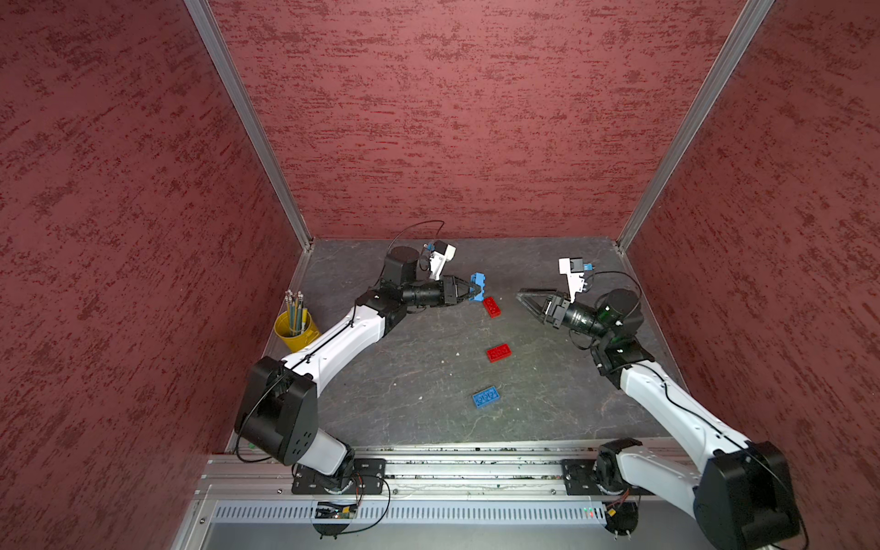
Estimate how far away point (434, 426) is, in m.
0.827
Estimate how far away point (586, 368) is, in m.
0.929
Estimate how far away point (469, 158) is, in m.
0.997
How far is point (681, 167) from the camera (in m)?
0.975
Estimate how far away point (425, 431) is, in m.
0.821
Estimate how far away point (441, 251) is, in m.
0.729
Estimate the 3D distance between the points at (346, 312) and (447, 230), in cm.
46.4
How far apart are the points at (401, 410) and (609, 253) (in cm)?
90.5
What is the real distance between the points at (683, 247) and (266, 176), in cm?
126.1
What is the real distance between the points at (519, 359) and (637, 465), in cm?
39.2
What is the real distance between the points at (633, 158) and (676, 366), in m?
0.636
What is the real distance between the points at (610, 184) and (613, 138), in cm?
16.9
